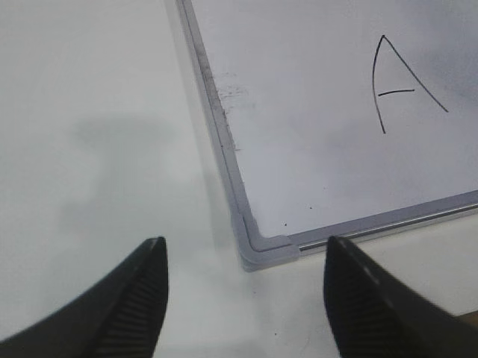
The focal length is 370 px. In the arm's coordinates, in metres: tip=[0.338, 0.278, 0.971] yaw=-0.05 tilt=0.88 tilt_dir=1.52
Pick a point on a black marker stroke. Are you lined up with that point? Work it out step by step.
Black marker stroke: at (384, 37)
Going straight down, the gripper lands at: (239, 325)
Gap right in the image ≈ 0.166 m
Gap up in the image ≈ 0.314 m
Image right, in the arm's axes = (cos(yaw), sin(yaw)) = (cos(-0.05), sin(-0.05)) = (0.999, -0.050)
Image up, in the arm's axes = (-sin(yaw), cos(yaw)) = (0.050, 0.999)
Move = gap right × image right + gap up × image up = 0.166 × (0.999, -0.050) + 0.314 × (0.050, 0.999) = (0.182, 0.305) m
New position = tip + move = (0.338, 0.278) + (0.182, 0.305) = (0.520, 0.583) m
Distance to move = √(0.182² + 0.305²) = 0.355 m
Lined up (within 0.02 m)? 0.355 ≥ 0.02, so no
